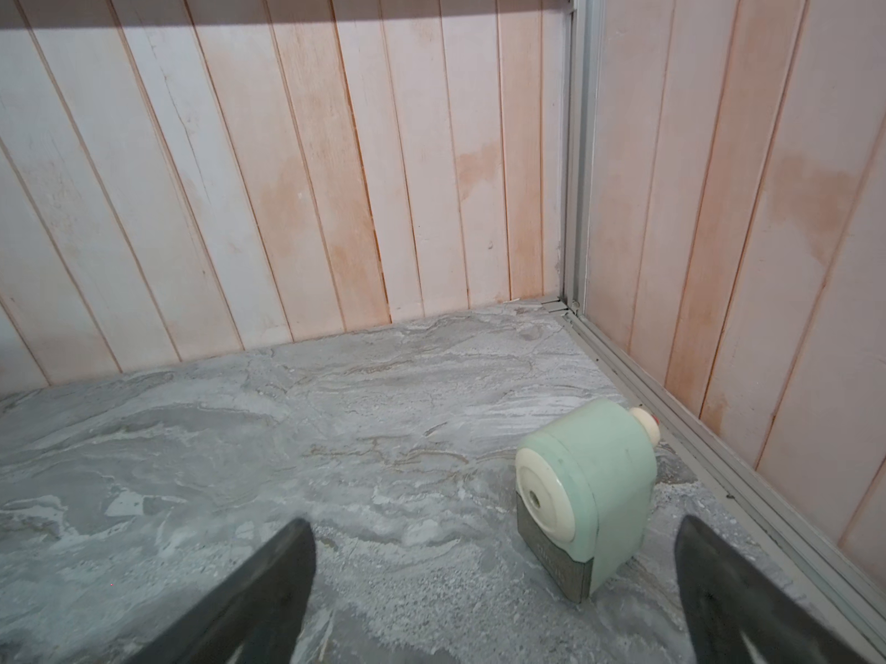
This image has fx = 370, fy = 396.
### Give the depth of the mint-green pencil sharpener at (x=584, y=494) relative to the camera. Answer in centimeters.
Looks like 17.8 cm.

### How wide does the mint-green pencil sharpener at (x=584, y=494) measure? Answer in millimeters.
Close to 76 mm.

